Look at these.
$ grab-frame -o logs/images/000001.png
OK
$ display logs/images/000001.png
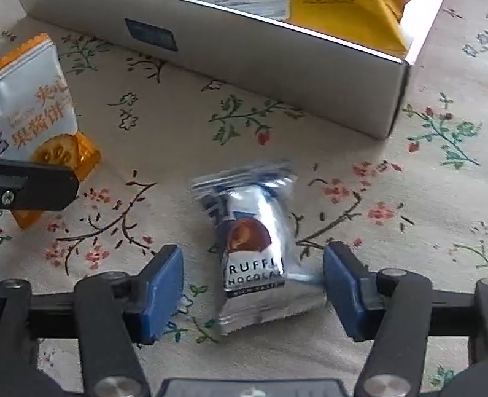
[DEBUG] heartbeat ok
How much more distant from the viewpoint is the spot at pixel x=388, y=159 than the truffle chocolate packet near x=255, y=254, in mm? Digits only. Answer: 39
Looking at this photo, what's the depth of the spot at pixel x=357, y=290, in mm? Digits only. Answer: 100
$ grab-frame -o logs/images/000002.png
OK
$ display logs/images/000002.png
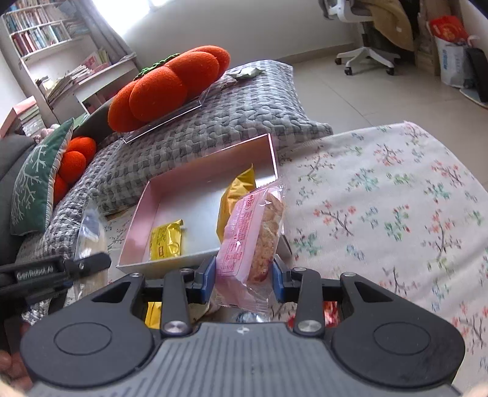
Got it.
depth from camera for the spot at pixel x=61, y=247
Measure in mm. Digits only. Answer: 404
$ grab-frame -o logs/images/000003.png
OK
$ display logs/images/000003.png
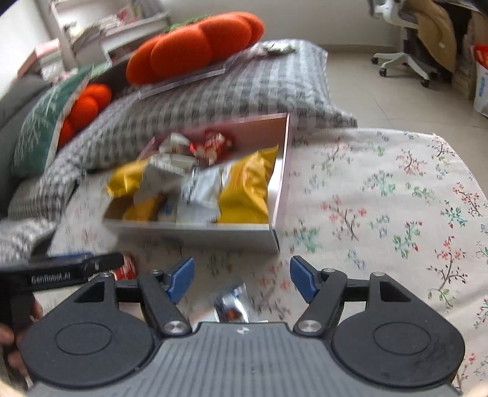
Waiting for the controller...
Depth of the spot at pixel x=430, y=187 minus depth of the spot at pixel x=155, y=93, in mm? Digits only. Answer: -271
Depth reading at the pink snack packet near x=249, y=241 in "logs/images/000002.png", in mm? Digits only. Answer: 126
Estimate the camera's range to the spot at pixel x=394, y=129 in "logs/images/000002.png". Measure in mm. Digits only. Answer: 325
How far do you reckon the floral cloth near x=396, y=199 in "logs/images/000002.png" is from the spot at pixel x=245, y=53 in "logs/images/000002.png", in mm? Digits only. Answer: 2104
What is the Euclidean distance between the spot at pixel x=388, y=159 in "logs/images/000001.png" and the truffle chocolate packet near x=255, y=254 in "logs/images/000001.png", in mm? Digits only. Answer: 79
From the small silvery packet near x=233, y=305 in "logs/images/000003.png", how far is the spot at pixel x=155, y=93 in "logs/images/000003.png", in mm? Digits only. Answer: 526
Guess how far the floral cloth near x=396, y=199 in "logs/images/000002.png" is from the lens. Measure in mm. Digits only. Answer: 244
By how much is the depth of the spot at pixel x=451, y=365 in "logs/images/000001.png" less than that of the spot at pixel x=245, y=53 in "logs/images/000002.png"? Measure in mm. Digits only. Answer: 1631
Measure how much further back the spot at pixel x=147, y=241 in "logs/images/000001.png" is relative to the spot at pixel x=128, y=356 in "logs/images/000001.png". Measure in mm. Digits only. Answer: 110
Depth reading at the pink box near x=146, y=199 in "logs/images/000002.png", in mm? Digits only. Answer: 406
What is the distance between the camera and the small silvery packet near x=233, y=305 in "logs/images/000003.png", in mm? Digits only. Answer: 187
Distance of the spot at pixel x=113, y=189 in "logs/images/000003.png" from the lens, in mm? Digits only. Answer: 282
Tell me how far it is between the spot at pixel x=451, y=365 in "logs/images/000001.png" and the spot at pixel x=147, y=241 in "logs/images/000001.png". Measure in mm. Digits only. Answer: 125
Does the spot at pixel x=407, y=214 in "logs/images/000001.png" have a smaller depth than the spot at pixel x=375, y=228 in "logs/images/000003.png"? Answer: yes
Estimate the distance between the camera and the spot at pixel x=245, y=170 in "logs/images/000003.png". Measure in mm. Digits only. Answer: 243
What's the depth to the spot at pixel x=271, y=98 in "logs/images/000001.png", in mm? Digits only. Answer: 211
